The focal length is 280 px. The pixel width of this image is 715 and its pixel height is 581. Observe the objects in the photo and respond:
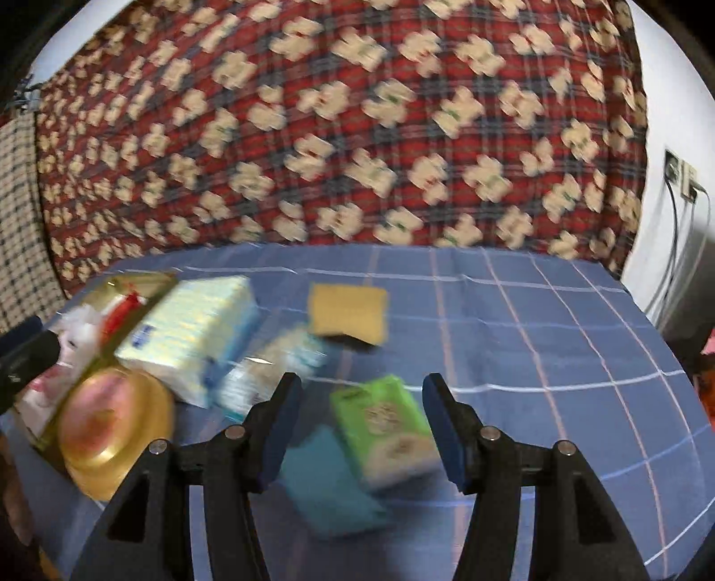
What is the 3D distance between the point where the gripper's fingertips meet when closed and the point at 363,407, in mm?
42

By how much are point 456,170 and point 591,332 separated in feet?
0.98

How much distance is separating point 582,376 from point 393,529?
0.21 meters

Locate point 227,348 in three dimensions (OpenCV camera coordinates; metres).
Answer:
(-0.121, 0.037, 0.227)

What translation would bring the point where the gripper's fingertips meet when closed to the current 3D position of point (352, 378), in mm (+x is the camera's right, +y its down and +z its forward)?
(-8, 21, 88)

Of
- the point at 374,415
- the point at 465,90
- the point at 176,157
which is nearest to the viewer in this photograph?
the point at 374,415

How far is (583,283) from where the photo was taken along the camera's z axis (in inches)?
12.81

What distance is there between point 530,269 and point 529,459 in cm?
38.4

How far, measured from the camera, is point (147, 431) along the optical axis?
0.12 meters

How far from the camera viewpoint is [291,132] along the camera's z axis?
0.35 metres

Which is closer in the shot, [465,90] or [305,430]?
[305,430]

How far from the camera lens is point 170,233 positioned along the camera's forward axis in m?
0.47

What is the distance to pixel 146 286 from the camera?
0.31 m

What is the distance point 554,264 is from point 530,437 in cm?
34.7

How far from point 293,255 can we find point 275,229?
3.21 inches

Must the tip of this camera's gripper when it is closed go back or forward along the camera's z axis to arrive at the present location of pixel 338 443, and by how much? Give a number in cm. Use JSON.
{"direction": "forward", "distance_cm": 2.2}

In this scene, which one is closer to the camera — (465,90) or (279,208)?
(465,90)

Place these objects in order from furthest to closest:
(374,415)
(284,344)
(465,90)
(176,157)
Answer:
(176,157) > (465,90) > (284,344) > (374,415)

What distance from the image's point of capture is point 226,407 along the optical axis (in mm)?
174

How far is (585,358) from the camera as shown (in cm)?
20.8

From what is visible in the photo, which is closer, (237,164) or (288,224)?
(237,164)

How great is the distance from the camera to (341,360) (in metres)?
0.23

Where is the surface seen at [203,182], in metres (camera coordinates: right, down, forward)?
(-0.283, -0.226, 0.399)

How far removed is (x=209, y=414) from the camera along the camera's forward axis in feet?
0.60

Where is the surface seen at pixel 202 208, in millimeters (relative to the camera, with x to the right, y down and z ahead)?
(-299, -188, 432)

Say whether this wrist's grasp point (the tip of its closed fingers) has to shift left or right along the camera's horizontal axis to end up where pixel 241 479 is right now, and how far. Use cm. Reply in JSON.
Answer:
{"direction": "left", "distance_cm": 3.3}

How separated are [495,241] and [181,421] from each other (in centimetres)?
49.1
